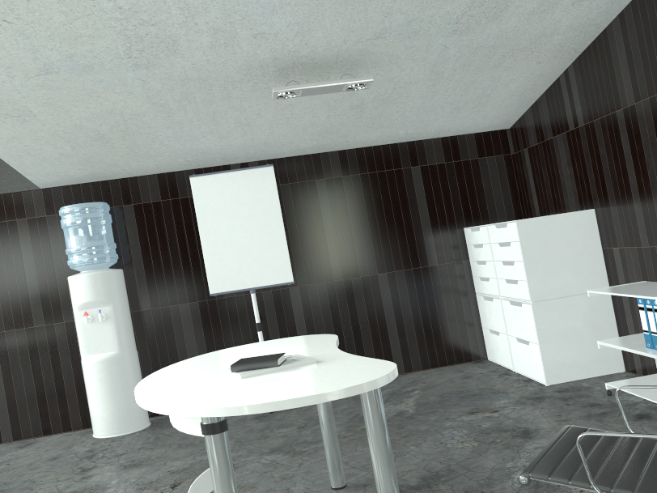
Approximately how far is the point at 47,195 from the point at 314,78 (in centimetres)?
268

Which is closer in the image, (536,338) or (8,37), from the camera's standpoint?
(8,37)

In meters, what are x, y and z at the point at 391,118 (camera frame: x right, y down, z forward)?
(0.49, -1.00, 5.55)

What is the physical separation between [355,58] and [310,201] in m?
1.98

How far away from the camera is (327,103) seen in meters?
5.01

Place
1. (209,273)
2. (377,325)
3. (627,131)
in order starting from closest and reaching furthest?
1. (627,131)
2. (209,273)
3. (377,325)

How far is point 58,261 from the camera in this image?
5931 millimetres

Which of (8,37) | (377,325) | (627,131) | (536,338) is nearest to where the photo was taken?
(8,37)

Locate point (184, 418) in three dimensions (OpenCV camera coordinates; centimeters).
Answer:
(-50, 59, 251)

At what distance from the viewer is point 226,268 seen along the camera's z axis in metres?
5.68

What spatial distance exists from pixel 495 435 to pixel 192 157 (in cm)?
319

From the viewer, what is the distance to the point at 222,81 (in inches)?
172

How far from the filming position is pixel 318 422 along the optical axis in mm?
4972

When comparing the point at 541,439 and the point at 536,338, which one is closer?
the point at 541,439

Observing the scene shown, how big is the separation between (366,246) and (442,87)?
1670 mm

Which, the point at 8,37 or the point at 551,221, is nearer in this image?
the point at 8,37

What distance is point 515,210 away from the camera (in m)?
6.31

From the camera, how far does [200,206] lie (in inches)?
223

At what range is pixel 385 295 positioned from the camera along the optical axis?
6.18 m

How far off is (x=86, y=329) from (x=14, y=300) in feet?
2.60

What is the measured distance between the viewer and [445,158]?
6.26 m

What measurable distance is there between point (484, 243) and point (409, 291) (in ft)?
2.76

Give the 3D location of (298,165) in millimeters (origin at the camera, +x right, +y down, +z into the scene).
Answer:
(-252, -693, 6140)
